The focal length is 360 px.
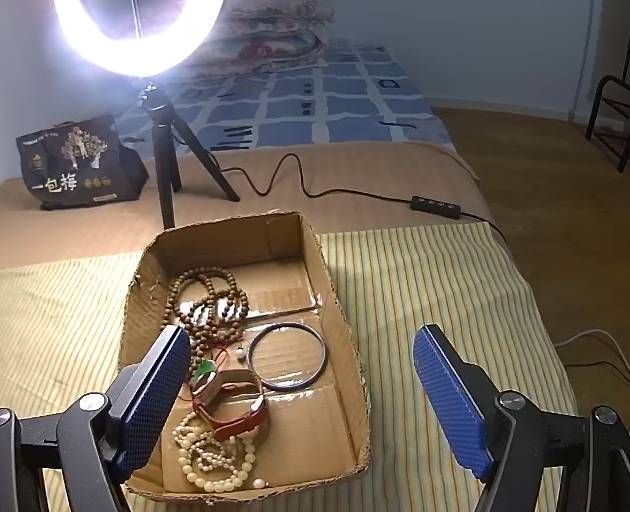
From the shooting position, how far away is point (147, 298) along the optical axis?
0.309 meters

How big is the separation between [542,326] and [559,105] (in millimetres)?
1789

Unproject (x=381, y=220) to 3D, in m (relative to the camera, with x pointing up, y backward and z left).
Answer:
(0.043, -0.437, -0.083)

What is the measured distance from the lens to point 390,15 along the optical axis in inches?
48.90

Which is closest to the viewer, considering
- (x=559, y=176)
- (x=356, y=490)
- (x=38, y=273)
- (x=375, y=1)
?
(x=356, y=490)

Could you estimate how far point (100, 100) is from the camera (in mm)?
929

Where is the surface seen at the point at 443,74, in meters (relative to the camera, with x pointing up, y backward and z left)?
(0.832, -1.421, -0.610)

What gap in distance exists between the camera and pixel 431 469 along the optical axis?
22.3 centimetres

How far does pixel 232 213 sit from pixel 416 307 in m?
0.273

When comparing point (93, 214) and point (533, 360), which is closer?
point (533, 360)

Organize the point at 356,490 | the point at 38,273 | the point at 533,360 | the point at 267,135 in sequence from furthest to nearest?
1. the point at 267,135
2. the point at 38,273
3. the point at 533,360
4. the point at 356,490

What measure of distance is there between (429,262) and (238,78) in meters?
0.914

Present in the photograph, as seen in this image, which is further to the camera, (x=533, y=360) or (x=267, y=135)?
(x=267, y=135)

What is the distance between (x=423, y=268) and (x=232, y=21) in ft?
3.211

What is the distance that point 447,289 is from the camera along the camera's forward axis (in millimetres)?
341

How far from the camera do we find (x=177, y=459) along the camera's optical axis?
22.9 cm

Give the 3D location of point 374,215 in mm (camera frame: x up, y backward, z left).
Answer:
(52, -446, -75)

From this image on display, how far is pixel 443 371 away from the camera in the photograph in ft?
0.304

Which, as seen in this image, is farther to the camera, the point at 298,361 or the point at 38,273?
the point at 38,273

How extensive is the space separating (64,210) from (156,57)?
35.3cm

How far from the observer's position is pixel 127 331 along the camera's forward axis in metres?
0.259

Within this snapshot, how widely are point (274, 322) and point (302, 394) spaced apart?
78 millimetres

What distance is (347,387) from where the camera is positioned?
25.4 cm
